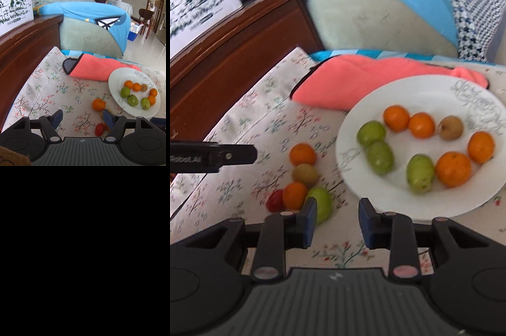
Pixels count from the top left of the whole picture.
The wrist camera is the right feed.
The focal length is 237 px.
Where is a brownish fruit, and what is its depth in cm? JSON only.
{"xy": [306, 174], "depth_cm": 25.9}
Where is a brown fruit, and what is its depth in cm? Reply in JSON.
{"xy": [450, 128], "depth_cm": 22.1}
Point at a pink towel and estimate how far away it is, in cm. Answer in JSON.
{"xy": [371, 80], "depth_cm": 33.2}
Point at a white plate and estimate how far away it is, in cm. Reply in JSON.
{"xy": [494, 175], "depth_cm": 18.4}
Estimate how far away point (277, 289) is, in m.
0.05
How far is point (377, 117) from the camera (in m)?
0.29
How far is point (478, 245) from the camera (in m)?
0.07
